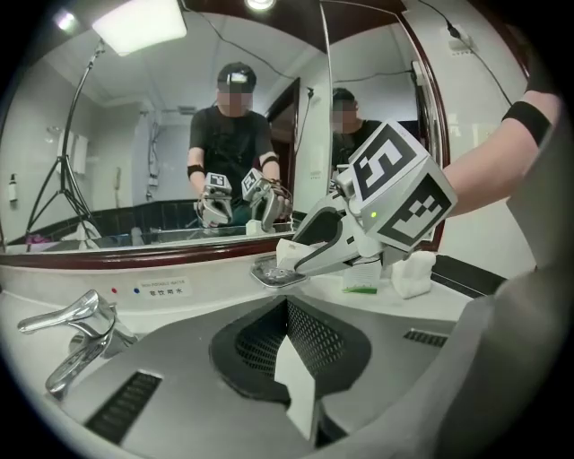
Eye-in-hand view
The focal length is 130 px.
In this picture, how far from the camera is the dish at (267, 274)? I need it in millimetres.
230 mm
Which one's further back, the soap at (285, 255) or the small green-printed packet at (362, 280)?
The small green-printed packet
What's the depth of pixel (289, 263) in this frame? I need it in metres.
0.188 m
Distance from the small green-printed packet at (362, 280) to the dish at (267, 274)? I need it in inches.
9.2 in
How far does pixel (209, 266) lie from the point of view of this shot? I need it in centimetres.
22.0 cm
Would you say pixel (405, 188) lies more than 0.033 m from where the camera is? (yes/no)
Yes
